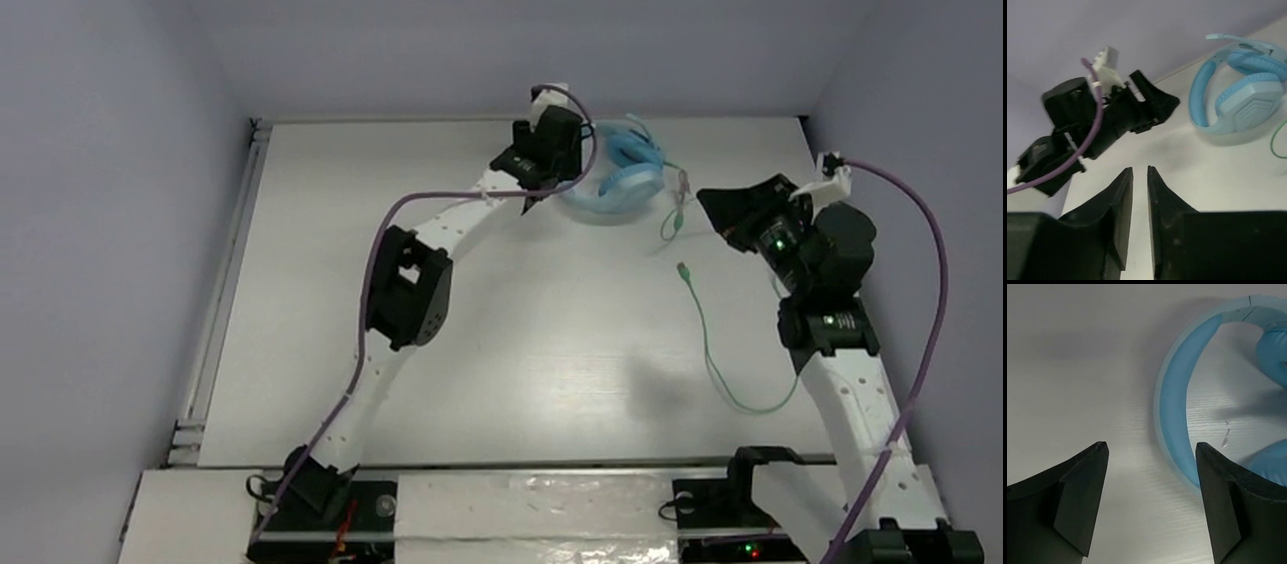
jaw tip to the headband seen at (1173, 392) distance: 63 mm
